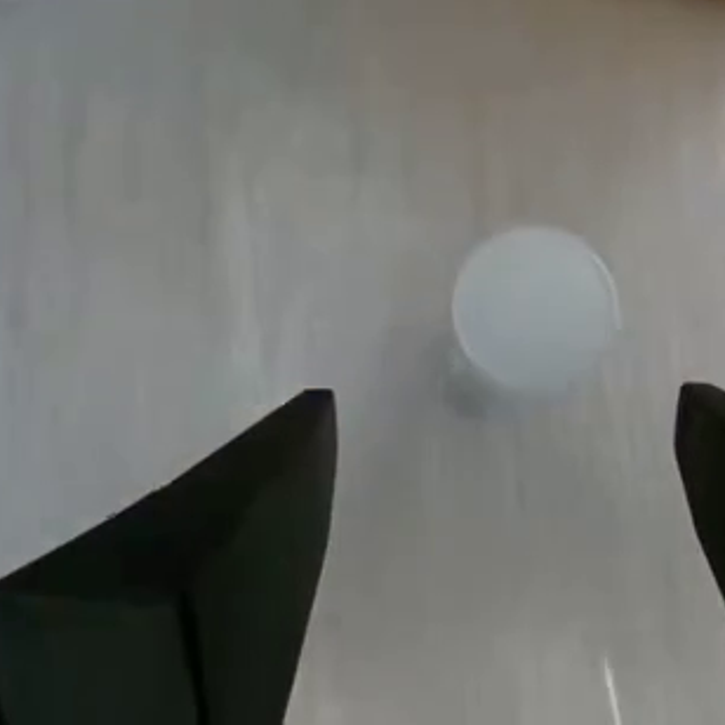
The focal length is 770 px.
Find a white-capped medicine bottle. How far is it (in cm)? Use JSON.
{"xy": [533, 311], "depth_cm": 11.2}
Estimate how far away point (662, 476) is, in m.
0.170
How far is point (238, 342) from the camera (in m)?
0.173
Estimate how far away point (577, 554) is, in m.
0.165
